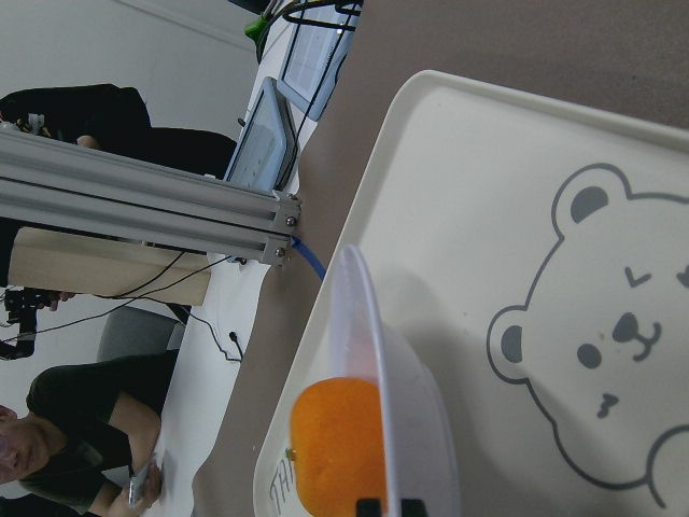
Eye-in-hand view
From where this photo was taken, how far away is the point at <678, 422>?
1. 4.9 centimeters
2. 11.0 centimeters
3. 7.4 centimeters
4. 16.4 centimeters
4. 16.4 centimeters
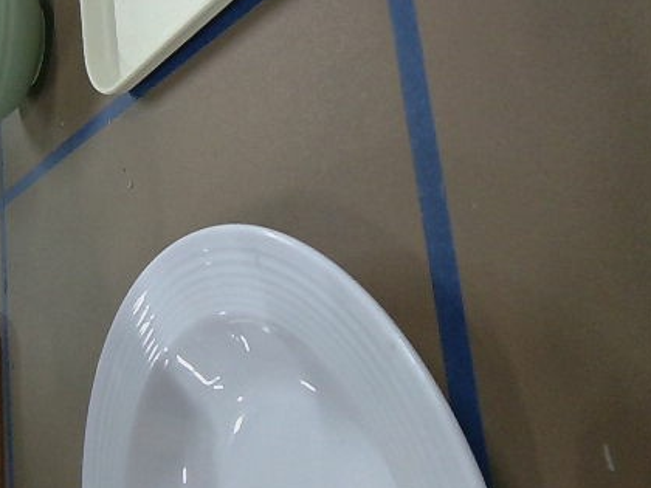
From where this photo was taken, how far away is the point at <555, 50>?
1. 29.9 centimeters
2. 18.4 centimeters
2. 18.4 centimeters
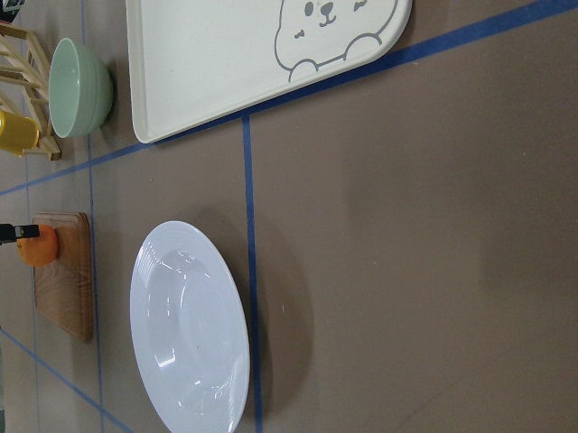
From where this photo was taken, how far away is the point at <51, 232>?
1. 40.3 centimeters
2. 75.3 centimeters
2. 75.3 centimeters
